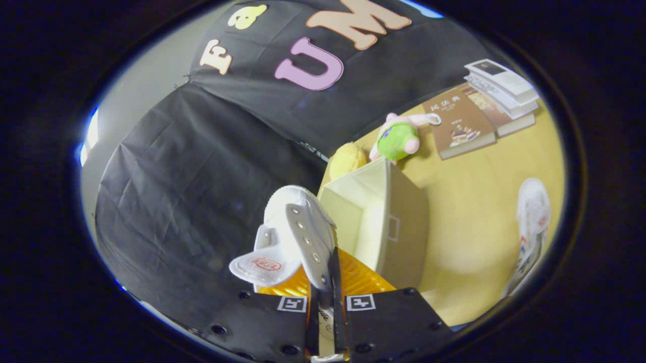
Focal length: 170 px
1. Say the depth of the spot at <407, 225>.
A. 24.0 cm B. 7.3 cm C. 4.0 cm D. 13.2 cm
A
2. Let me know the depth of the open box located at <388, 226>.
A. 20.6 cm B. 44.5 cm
A
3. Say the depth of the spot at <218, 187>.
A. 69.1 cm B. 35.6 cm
A
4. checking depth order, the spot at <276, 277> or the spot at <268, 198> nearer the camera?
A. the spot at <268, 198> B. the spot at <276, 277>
B
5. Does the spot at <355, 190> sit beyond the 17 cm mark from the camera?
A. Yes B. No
A
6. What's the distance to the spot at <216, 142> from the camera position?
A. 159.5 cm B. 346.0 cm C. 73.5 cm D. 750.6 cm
C
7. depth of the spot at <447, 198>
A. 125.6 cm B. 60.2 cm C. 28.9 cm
C
